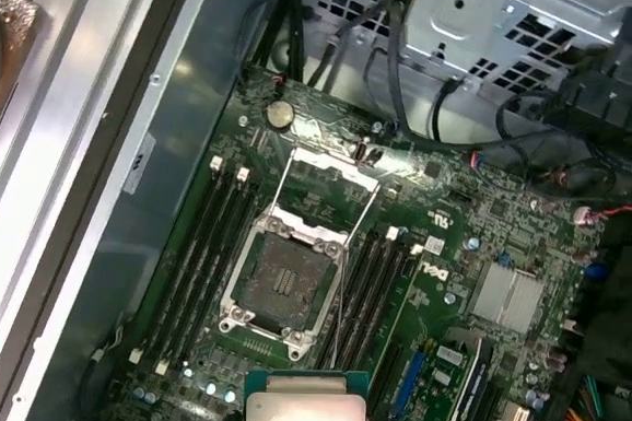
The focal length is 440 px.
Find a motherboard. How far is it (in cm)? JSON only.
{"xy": [337, 246], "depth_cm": 31.8}
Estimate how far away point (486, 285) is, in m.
0.317
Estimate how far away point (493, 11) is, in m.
0.250
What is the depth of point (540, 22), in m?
0.260
